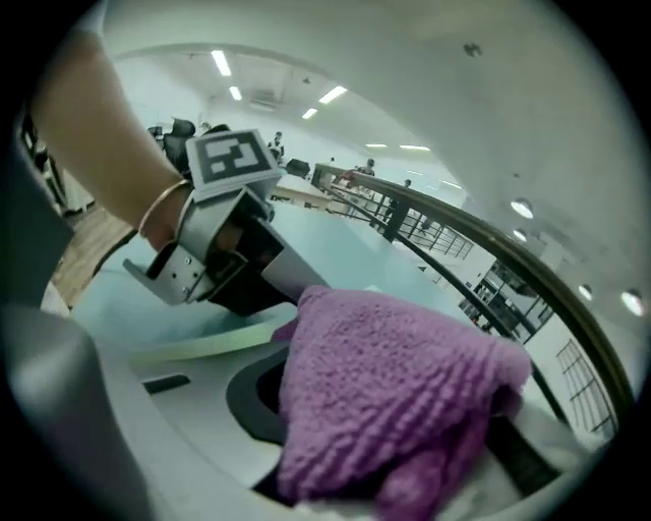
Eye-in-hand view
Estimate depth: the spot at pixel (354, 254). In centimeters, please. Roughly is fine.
Around 43 cm

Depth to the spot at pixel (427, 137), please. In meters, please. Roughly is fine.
Around 1.96 m

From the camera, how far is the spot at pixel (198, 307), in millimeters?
Around 155 mm

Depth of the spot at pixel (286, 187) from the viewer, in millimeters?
Around 1010 mm

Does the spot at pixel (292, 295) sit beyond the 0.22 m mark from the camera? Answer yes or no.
No

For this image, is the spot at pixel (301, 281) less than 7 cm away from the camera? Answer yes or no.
No

